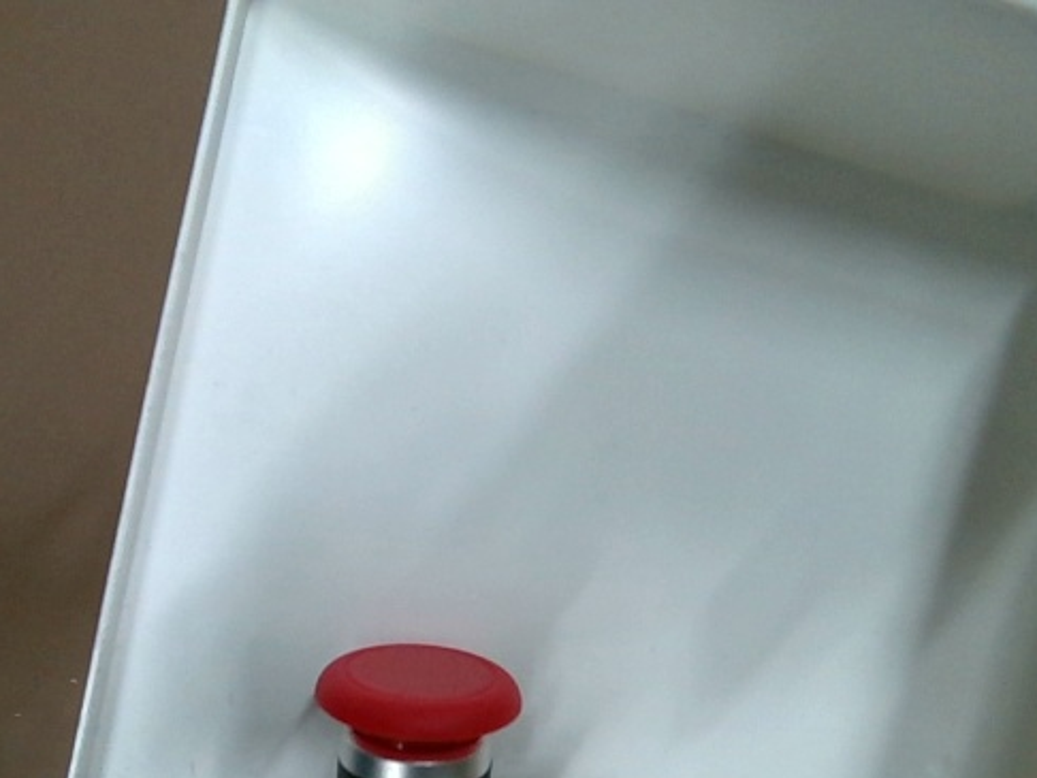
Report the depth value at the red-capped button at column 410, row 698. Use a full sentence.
The camera is separated from the red-capped button at column 410, row 698 by 0.153 metres.
